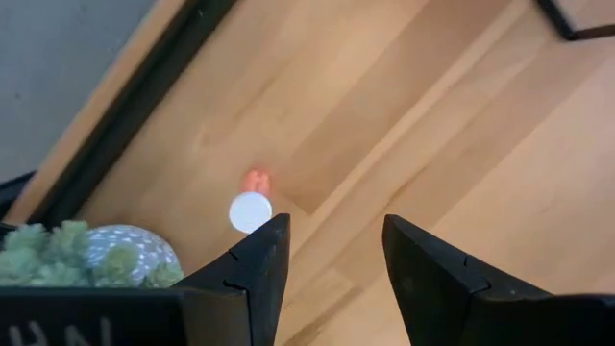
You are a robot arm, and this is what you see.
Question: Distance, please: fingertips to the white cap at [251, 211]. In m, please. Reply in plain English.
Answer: Right now, the white cap at [251, 211] is 0.095 meters from the gripper tips.

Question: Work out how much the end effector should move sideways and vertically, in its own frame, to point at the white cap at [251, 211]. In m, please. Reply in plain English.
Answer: To line the gripper up with the white cap at [251, 211] in its own frame, it should move 0.046 meters to the left and 0.031 meters down.

